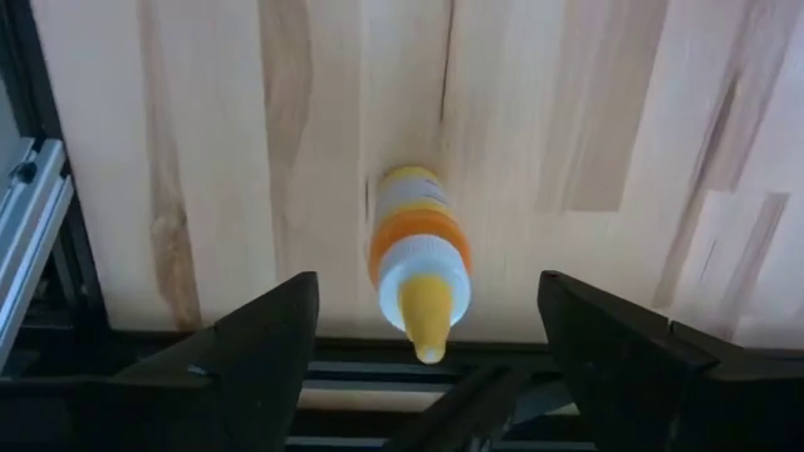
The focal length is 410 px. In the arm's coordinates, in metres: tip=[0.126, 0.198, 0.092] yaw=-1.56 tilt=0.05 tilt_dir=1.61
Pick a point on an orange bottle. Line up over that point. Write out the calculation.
Orange bottle: pixel (417, 256)
Where the gripper would land: (438, 274)
Offset right in the picture ≈ -0.006 m
Offset up in the picture ≈ 0.004 m
Picture right, in the arm's axes = (cos(yaw), sin(yaw)) = (cos(-1.56), sin(-1.56)) = (0.011, -1.000)
Picture up, in the arm's axes = (-sin(yaw), cos(yaw)) = (1.000, 0.011)
Move = offset right × picture right + offset up × picture up = -0.006 × (0.011, -1.000) + 0.004 × (1.000, 0.011) = (0.004, 0.006) m
Goal = tip + move = (0.126, 0.198) + (0.004, 0.006) = (0.130, 0.204) m
Distance to move = √(0.004² + 0.006²) = 0.007 m
Lined up before the move (within 0.02 m)? 0.007 < 0.02, so yes
